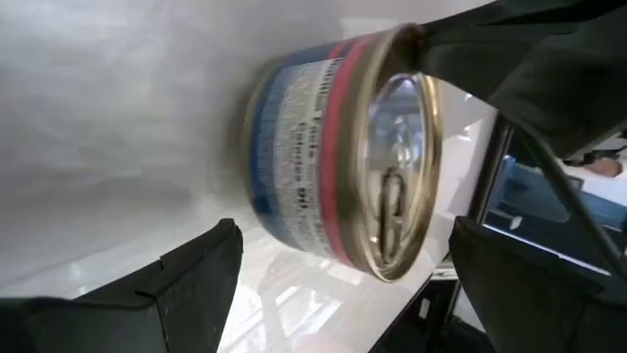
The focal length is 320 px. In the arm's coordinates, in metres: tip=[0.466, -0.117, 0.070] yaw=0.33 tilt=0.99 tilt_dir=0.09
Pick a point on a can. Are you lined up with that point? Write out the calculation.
Can: pixel (343, 136)
Going straight down, the gripper lands at: (345, 235)
Error right in the image ≈ 0.001 m
Error up in the image ≈ 0.037 m
Image right, in the arm's axes = (cos(yaw), sin(yaw)) = (cos(0.33), sin(0.33)) = (0.946, 0.324)
Image up, in the arm's axes = (-sin(yaw), cos(yaw)) = (-0.324, 0.946)
Move = error right · image right + error up · image up = 0.001 · (0.946, 0.324) + 0.037 · (-0.324, 0.946) = (-0.011, 0.035) m
Goal = tip + move = (0.466, -0.117) + (-0.011, 0.035) = (0.455, -0.082) m
Distance to move = √((-0.011)² + 0.035²) = 0.037 m
Lined up (within 0.02 m)? 0.037 ≥ 0.02, so no
